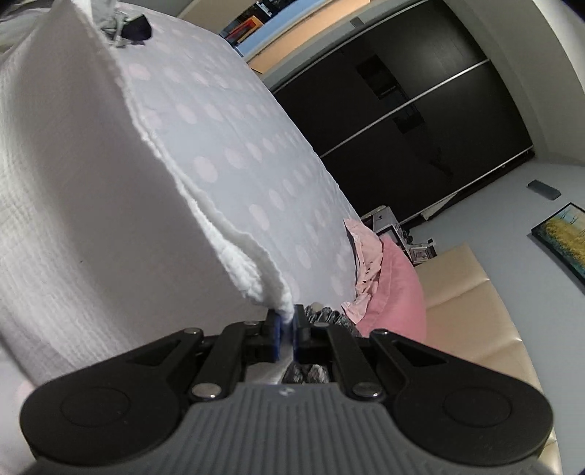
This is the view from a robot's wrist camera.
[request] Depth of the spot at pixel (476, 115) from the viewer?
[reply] 179.9 centimetres.
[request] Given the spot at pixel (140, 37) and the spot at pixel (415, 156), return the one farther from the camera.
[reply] The spot at pixel (415, 156).
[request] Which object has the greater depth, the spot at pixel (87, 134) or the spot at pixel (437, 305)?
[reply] The spot at pixel (437, 305).
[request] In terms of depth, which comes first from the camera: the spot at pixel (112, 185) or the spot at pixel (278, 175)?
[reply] The spot at pixel (112, 185).
